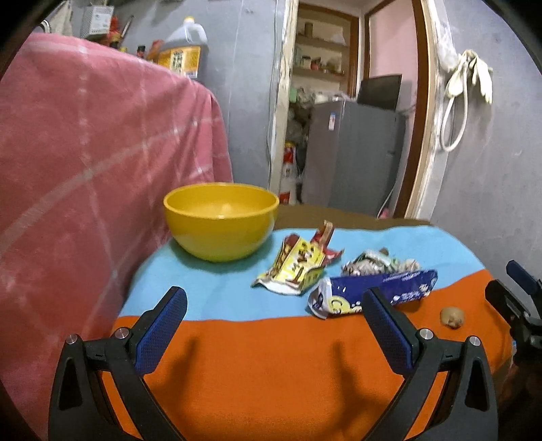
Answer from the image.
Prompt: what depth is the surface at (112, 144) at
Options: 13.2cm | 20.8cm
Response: 13.2cm

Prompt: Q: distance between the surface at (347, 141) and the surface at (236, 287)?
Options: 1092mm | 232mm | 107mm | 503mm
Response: 1092mm

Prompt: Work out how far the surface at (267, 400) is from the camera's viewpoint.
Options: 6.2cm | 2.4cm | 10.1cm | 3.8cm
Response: 10.1cm

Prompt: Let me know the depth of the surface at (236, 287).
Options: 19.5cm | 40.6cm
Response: 19.5cm

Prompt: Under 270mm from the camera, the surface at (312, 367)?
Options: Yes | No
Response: Yes

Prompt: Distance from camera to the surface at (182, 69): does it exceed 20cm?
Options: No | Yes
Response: Yes

